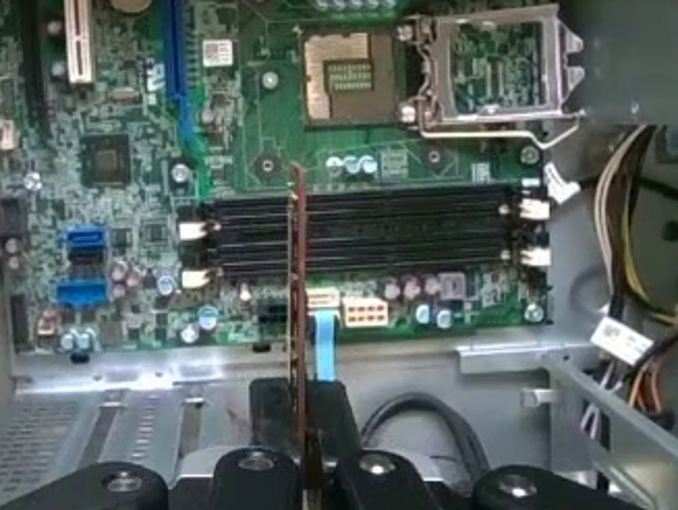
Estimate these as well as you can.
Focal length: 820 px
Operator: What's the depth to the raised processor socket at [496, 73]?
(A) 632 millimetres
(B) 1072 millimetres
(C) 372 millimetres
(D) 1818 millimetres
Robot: (C)
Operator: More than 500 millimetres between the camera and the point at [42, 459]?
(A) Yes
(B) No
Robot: (B)
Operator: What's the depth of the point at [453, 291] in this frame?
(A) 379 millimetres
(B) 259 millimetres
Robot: (A)
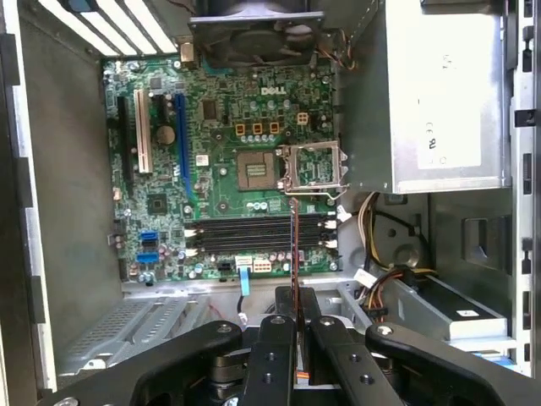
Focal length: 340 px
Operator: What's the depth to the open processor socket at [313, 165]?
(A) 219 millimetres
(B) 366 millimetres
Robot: (B)
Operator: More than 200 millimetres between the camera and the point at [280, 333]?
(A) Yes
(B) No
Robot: (B)
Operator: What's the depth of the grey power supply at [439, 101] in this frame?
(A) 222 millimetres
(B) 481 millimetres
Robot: (A)
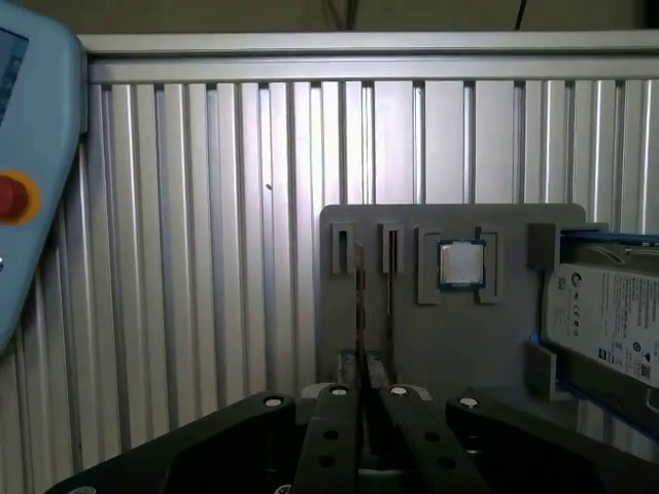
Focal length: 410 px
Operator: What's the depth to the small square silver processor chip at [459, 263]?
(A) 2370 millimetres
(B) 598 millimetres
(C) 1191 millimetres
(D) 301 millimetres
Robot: (D)
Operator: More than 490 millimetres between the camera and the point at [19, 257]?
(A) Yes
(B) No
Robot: (B)
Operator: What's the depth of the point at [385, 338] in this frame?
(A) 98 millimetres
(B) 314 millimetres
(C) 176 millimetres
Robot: (B)
